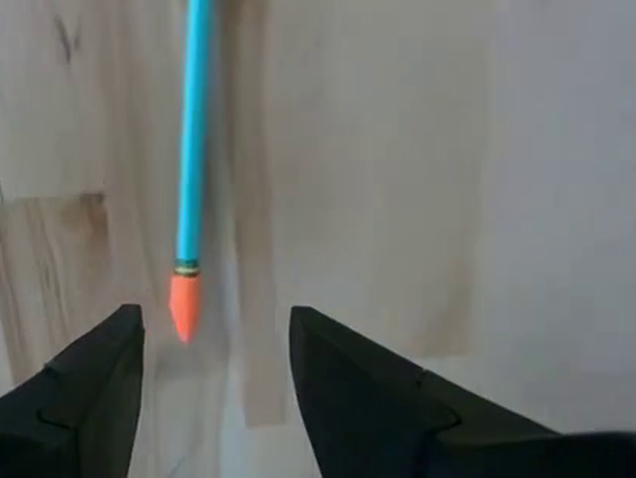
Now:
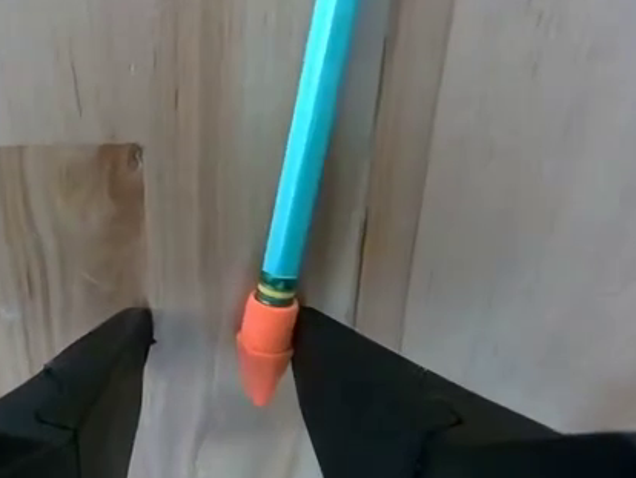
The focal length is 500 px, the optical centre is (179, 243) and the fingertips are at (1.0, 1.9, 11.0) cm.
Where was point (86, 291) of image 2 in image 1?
[79, 280]
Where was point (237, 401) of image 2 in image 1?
[178, 346]
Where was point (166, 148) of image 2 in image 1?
[117, 193]
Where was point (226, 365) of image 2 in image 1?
[167, 321]
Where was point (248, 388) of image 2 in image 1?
[178, 332]
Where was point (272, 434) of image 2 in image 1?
[205, 367]
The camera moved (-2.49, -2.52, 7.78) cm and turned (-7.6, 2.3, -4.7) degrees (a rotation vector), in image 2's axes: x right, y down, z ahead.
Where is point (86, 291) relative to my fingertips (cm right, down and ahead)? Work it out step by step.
In image 1: (79, 280)
Lens distortion: small
Without the rotation = (79, 280) rotated by (7.6, -2.3, 4.7) degrees = (58, 204)
Parallax in y = 204 − 291 = -87 px
Pixels from centre = 204 − 243 = -39 px
Depth = (focal length × move down − pixels from centre × move ahead) / parallax = (500 × (-2.52) − (-39) × 7.78) / (-87) = (-1260 − (-303.42)) / (-87) = -956.58 / (-87) = 11.0 cm
Right of the camera = (x − centre x) × depth / focal length = (86 − 179) × 11.0 / 500 = -2.0 cm
Down from the camera = (y − centre y) × depth / focal length = (291 − 243) × 11.0 / 500 = 1.1 cm
From the fingertips = (right, down, depth) − fingertips = (-2.0, 1.1, 11.0) − (1.0, 1.9, 11.0) = (-3.0, -0.8, 0.0) cm
If I closed now, would that point be between the fingertips? maybe
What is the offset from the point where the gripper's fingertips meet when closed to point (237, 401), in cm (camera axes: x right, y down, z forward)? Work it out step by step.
In image 1: (178, 346)
Lens distortion: small
Without the rotation = (178, 346) rotated by (7.6, -2.3, 4.7) degrees = (153, 277)
Parallax in y = 277 − 401 = -124 px
Pixels from centre = 277 − 243 = 34 px
Depth = (focal length × move down − pixels from centre × move ahead) / parallax = (500 × (-2.52) − 34 × 7.78) / (-124) = (-1260 − 264.52) / (-124) = -1524.52 / (-124) = 12.3 cm
Right of the camera = (x − centre x) × depth / focal length = (237 − 179) × 12.3 / 500 = 1.4 cm
Down from the camera = (y − centre y) × depth / focal length = (401 − 243) × 12.3 / 500 = 3.9 cm
From the fingertips = (right, down, depth) − fingertips = (1.4, 3.9, 12.3) − (1.0, 1.9, 11.0) = (0.4, 2.0, 1.3) cm
If I closed now, would that point be between the fingertips? no
